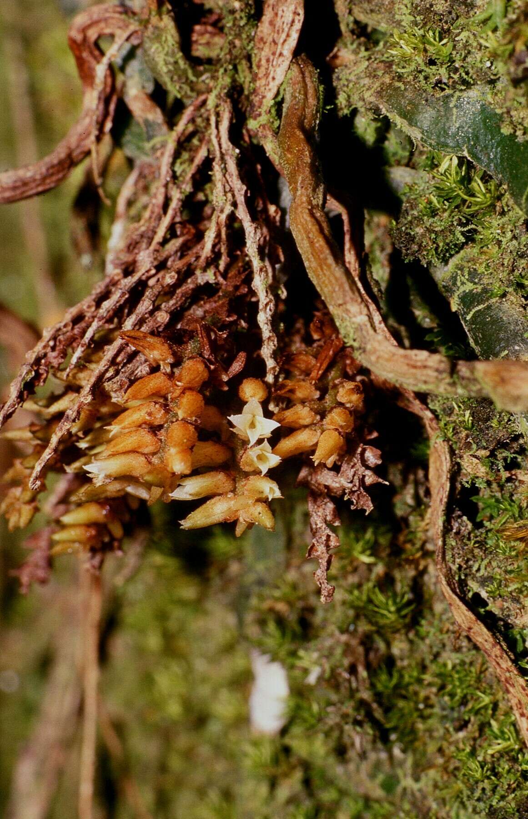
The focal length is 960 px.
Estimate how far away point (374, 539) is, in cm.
14.8
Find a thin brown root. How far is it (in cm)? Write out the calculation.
Location: (253, 248)
Edge pixels: (226, 101), (273, 381)
Size in the image = √((273 − 226)² + (381 − 101)²) = 284 px
Real size ≈ 3.8 cm
Depth = focal length × real size / size in the image = 960 × 3.8 / 284 = 12.8 cm
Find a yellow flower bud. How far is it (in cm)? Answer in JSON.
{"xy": [215, 512], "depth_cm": 12.3}
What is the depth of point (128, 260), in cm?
14.0
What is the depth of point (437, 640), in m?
0.142
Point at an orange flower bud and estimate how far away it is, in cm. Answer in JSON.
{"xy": [118, 466], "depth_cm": 12.2}
